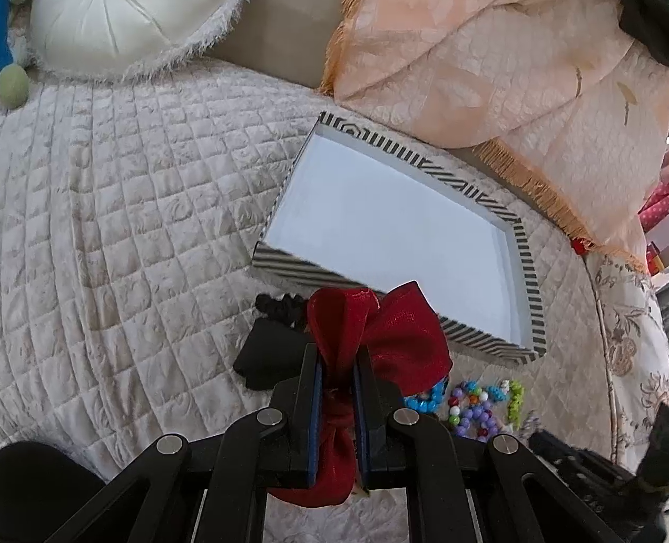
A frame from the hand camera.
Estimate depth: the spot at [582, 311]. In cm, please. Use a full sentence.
Along the camera's viewing axis, the spot at [582, 311] is 46.3 cm out.
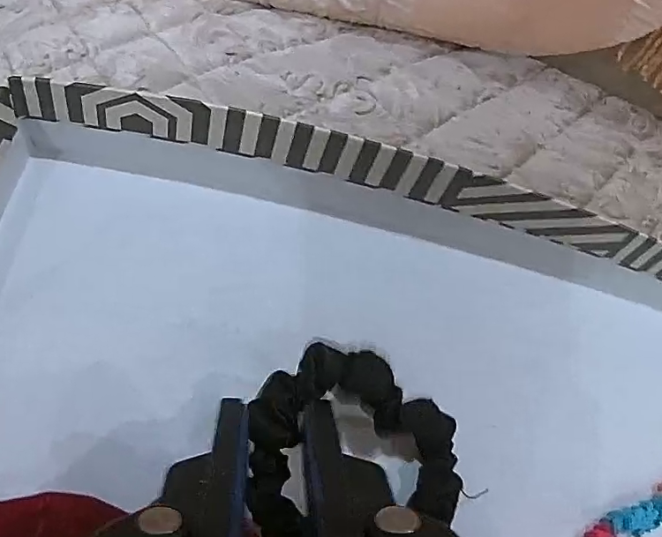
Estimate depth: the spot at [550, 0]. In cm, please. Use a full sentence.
Along the camera's viewing axis, the spot at [550, 0] is 22.2 cm out.
